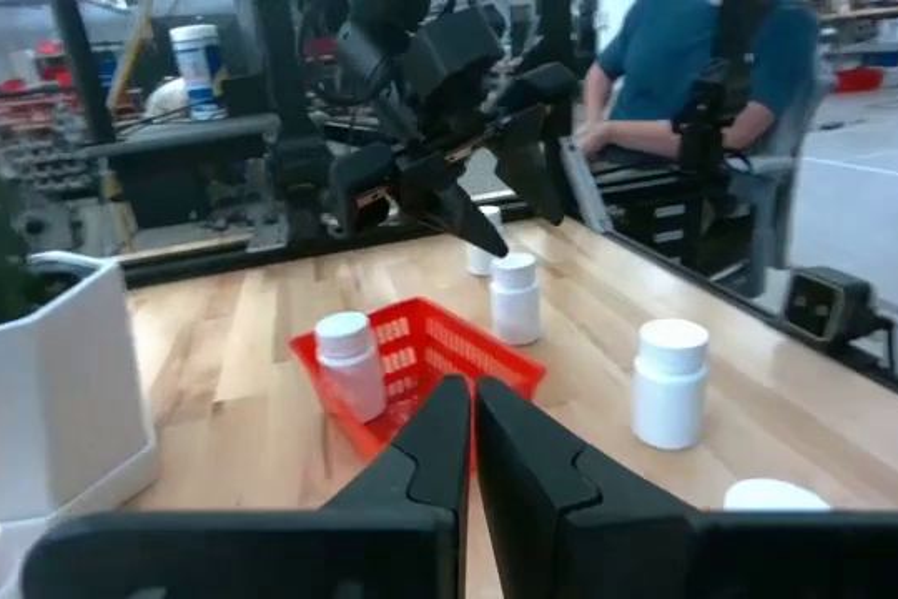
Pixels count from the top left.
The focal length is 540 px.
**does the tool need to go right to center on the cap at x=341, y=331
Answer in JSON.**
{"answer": false}

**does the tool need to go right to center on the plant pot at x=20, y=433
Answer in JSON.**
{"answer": false}

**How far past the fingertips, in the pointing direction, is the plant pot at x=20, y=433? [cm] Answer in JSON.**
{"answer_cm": 14.3}

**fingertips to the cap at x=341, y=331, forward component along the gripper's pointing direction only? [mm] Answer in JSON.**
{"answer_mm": 234}

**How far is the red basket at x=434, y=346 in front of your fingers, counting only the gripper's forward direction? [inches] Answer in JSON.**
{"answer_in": 11.0}

